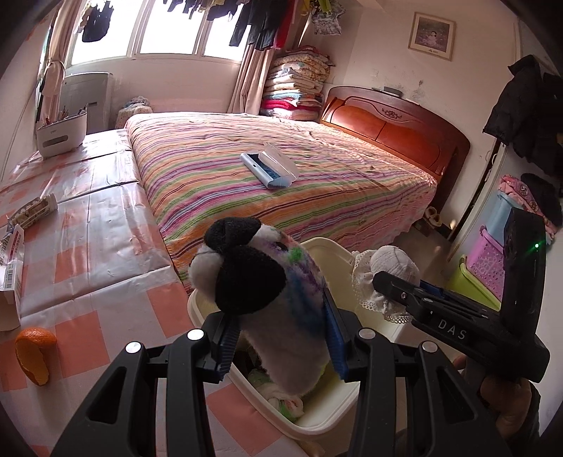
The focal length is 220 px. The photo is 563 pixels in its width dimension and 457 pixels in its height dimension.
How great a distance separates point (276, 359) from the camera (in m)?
0.10

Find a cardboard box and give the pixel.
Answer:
(11,277)

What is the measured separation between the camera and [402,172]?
3.557ft

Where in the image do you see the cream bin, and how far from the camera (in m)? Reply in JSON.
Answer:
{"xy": [324, 418], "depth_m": 0.126}

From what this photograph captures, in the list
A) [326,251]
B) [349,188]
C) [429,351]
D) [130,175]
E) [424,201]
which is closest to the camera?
[429,351]

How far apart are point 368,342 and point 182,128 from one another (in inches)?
35.68

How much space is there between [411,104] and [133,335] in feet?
7.87

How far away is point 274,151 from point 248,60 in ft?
8.58

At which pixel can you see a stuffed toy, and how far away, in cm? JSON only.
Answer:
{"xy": [267, 291], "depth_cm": 8.7}

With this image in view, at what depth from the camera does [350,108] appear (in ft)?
6.49

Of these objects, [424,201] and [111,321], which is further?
[424,201]

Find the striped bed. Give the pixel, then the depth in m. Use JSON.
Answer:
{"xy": [316, 183], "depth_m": 0.478}

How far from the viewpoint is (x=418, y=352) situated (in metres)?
0.06

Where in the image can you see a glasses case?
(269, 168)

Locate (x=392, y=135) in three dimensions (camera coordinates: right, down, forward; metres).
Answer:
(1.077, -1.004, 1.716)

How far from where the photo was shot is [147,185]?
1.294 feet

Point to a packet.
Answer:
[35, 210]

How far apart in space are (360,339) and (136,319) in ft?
0.58

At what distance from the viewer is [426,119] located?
1.45m

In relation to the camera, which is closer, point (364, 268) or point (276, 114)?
point (364, 268)

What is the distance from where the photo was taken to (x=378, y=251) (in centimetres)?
19.2

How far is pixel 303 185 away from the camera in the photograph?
445 mm

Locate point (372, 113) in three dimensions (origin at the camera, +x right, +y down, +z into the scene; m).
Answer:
(0.950, -1.314, 1.846)
